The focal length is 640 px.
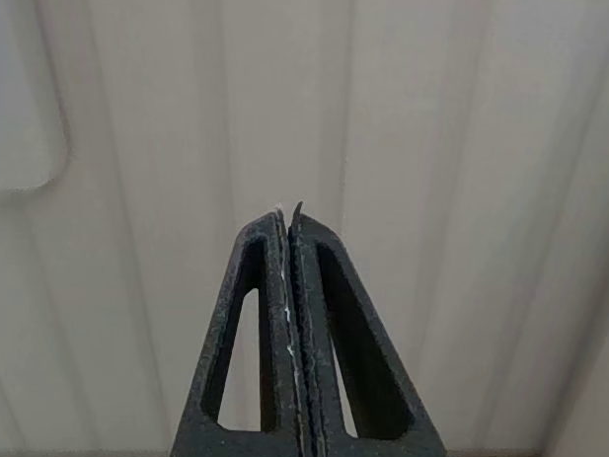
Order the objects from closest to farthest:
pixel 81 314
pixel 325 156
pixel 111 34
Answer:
1. pixel 111 34
2. pixel 325 156
3. pixel 81 314

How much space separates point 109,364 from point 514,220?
23.16 inches

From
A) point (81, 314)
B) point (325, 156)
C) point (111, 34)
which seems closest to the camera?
point (111, 34)

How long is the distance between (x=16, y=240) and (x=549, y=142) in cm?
63.5

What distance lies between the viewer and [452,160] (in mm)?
746

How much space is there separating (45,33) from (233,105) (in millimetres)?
202

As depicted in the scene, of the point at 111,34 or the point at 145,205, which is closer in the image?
the point at 111,34

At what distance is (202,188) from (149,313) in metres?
0.22

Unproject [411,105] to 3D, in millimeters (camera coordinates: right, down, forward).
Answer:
(110, -129, 702)

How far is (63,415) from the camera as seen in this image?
98.0 cm

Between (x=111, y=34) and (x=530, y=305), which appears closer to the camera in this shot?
(x=111, y=34)

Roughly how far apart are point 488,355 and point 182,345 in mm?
437

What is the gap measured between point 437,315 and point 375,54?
38.5cm

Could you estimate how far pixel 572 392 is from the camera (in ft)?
3.28

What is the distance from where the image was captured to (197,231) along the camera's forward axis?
2.560 feet

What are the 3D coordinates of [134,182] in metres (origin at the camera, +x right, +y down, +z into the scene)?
(-0.198, -0.053, 0.733)

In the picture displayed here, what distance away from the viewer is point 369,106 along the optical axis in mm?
698

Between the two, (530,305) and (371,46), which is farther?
(530,305)

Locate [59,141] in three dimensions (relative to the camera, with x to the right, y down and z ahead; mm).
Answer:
(-270, -95, 686)

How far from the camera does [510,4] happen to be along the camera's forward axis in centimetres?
64.7

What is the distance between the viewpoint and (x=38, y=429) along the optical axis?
1.00 metres

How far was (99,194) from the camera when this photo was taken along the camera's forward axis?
73.8cm

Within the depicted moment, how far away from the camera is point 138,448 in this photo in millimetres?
1042
